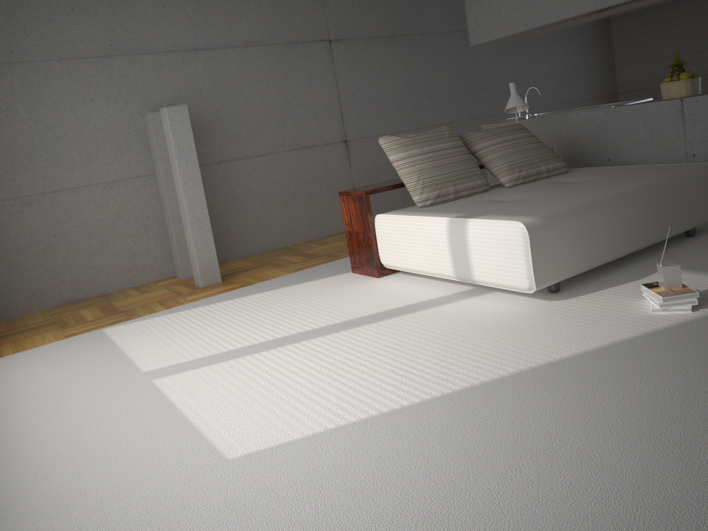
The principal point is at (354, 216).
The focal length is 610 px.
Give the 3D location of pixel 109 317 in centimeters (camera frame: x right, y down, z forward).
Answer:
(-205, 84, 513)

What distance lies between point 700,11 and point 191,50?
7373 mm

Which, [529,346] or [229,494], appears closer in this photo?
[229,494]

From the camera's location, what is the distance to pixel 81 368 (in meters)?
3.87

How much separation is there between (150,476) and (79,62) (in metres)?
4.70

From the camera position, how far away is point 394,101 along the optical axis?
7.90m

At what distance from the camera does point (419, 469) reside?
2140mm

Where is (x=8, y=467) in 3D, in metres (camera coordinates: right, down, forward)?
(-1.51, 1.10, 2.68)

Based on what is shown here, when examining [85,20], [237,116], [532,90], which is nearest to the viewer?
[85,20]

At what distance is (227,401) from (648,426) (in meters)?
1.87

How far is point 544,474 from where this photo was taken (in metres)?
2.00

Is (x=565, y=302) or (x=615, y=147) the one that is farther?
(x=615, y=147)

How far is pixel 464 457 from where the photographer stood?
217 centimetres

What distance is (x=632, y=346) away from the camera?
2861mm

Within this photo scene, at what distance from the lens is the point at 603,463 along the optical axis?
6.57 feet

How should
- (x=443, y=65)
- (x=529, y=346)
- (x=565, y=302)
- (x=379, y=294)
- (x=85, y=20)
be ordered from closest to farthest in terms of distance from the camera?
(x=529, y=346), (x=565, y=302), (x=379, y=294), (x=85, y=20), (x=443, y=65)

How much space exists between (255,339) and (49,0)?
160 inches

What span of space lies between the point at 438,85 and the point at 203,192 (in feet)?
13.1

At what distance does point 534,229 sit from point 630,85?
777 cm

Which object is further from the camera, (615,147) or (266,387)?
(615,147)

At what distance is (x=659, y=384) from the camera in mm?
2462

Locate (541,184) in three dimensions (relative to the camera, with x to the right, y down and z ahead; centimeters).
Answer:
(154, -26, 500)

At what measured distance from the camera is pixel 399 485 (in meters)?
2.07
